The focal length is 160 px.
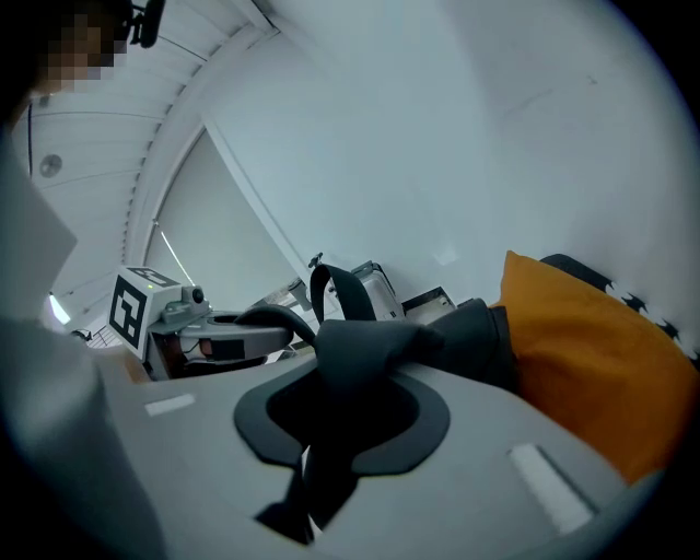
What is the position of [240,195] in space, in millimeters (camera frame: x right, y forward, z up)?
(-1003, 1291, 733)

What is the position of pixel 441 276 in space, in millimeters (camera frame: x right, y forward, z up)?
(720, 1187, -14)

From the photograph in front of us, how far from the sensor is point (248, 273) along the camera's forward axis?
5.399 ft

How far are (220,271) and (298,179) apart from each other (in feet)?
4.90

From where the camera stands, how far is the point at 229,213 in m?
1.39

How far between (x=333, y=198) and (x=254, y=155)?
737 millimetres

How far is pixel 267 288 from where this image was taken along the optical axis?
168.5 centimetres

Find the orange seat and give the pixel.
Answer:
(591,350)

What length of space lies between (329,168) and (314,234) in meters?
0.48

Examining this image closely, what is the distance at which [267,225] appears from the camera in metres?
1.24

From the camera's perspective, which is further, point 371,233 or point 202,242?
point 202,242

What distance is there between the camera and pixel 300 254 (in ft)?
4.28

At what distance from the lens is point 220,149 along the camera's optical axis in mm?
1009

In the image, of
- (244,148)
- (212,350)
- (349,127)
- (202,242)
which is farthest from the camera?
(202,242)

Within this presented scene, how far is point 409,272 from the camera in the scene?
1.23 m

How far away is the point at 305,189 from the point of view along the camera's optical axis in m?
1.09

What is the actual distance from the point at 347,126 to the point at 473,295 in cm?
136.5

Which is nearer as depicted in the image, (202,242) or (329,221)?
(329,221)
